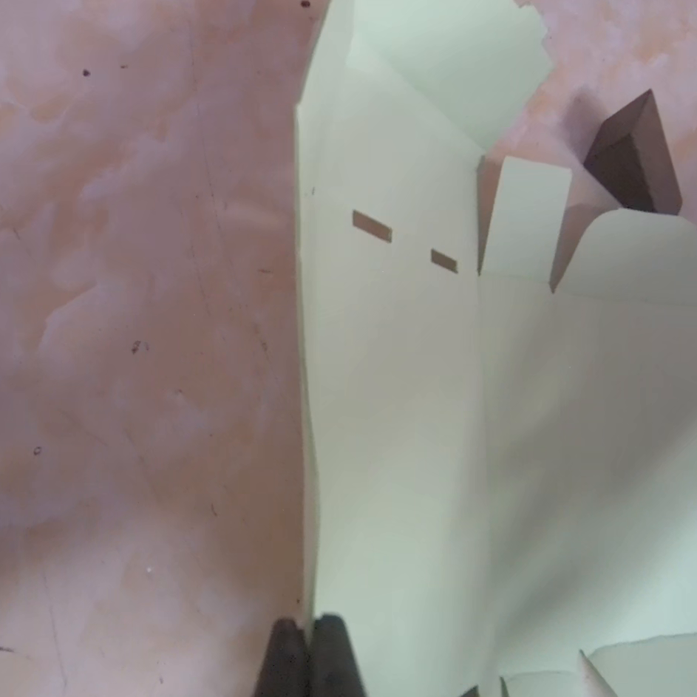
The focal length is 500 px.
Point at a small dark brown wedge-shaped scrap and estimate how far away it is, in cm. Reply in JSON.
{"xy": [630, 155], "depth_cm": 22.6}
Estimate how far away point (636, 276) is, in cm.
23.7
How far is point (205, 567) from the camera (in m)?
0.16
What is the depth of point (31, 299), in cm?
15.7
